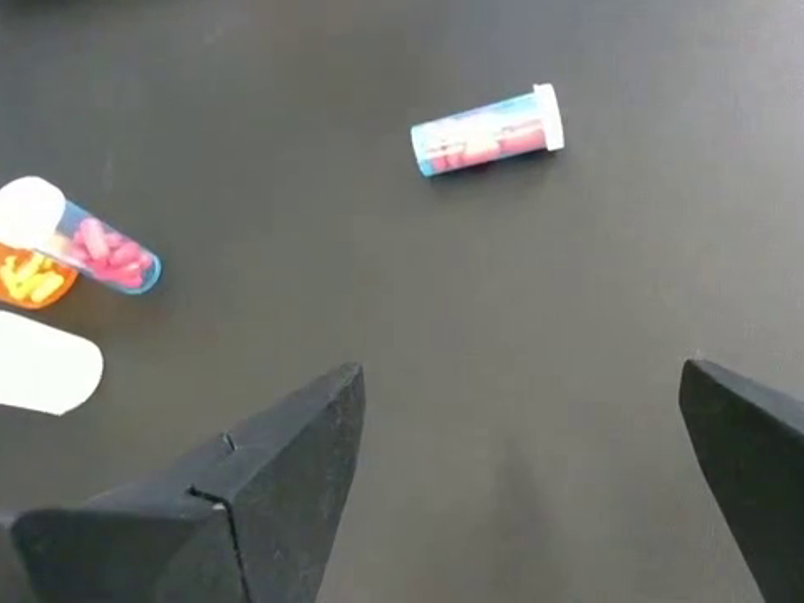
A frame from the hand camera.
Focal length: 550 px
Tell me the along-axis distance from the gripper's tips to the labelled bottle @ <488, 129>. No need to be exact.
14 centimeters.

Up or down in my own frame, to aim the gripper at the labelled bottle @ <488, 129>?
Up.

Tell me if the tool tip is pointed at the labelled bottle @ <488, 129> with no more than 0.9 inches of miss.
No.

